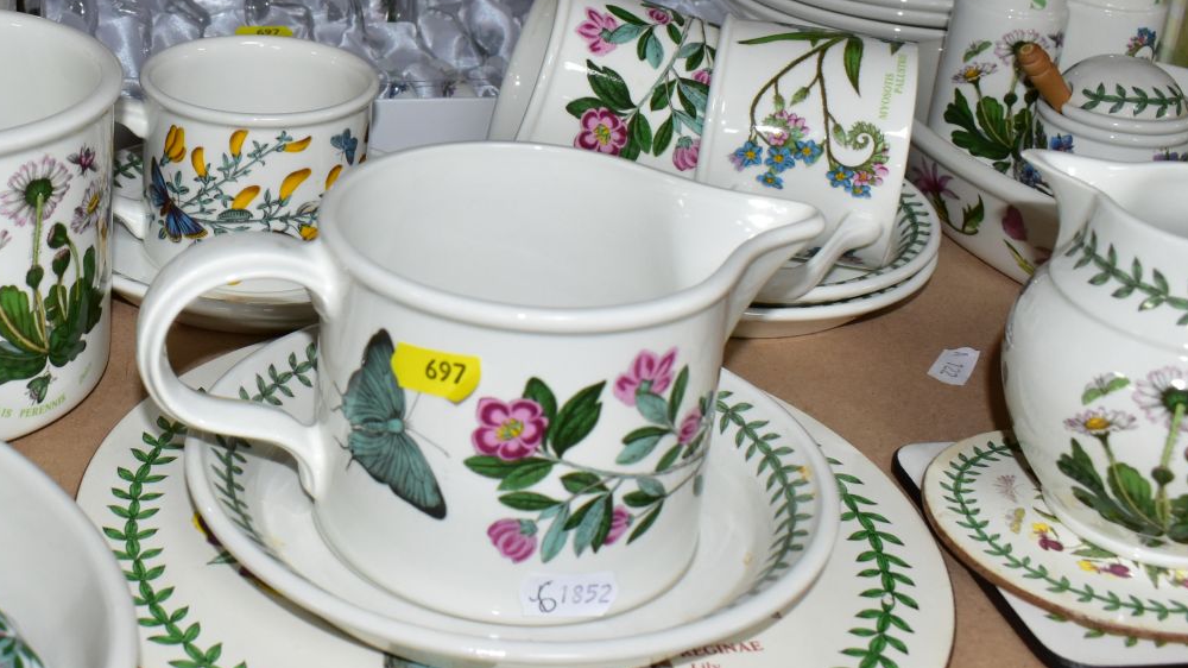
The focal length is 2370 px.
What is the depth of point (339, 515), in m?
0.669
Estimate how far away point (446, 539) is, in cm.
64.4
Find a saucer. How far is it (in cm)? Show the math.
Pixel: (689, 615)
Edges: (196, 506), (825, 558)
Size in pixels = √((825 − 196)² + (558 − 506)²) = 631 px
Actual size ≈ 17.7 cm
Depth = focal length × actual size / size in pixels = 2370 × 17.7 / 631 = 66.5 cm
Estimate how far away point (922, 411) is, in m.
0.795
